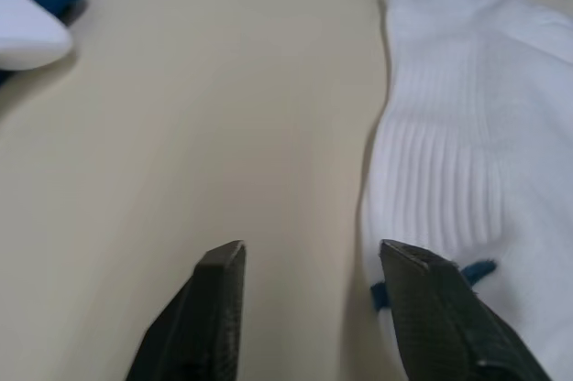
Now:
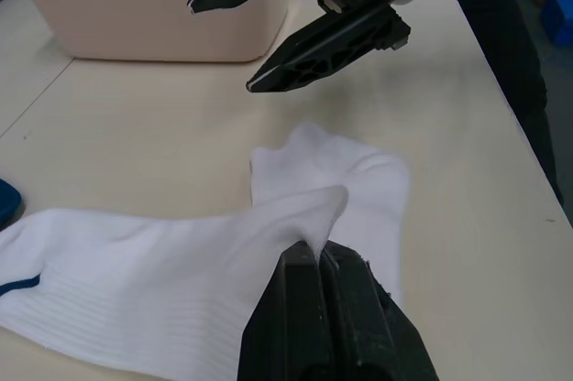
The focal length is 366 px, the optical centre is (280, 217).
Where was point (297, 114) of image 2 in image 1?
out of view
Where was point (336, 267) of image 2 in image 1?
on the gripper
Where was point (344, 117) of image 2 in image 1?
out of view
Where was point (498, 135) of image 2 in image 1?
out of view
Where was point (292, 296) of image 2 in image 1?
on the gripper
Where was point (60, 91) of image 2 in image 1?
out of view
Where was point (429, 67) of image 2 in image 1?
out of view
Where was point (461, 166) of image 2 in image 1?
out of view
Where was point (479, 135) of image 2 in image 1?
out of view
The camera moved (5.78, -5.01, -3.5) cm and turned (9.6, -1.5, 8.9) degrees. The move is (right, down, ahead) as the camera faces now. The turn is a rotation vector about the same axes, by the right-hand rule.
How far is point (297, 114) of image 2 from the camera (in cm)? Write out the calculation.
Match in image 1: out of view, so can't triangulate
Estimated depth ~ 27.3 cm
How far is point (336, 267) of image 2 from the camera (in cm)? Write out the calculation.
Match in image 1: it moves with the camera, so can't triangulate
Estimated depth ~ 7.5 cm
